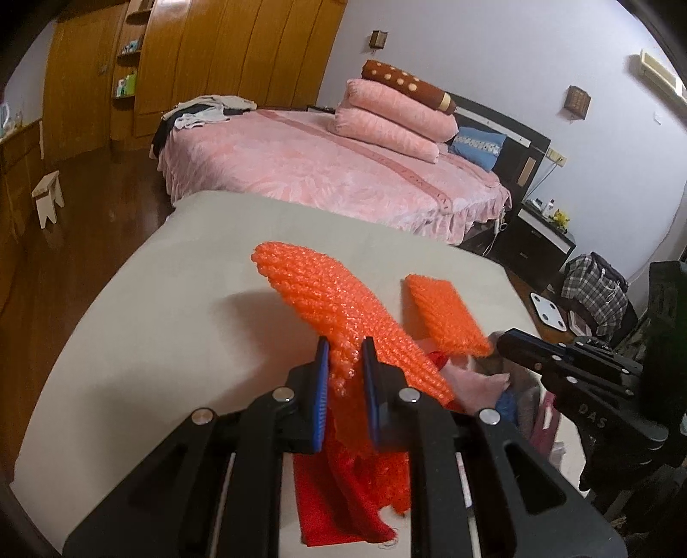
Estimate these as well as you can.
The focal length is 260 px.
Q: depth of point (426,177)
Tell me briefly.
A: About 104.2cm.
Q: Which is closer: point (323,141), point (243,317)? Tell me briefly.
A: Point (243,317).
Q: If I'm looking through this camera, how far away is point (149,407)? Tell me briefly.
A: It's about 13.8cm away.
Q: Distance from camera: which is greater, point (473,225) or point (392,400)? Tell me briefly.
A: Point (473,225) is the farther one.
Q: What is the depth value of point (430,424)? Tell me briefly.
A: About 6.3cm.
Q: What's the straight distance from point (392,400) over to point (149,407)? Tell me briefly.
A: I'd say 18.0cm.
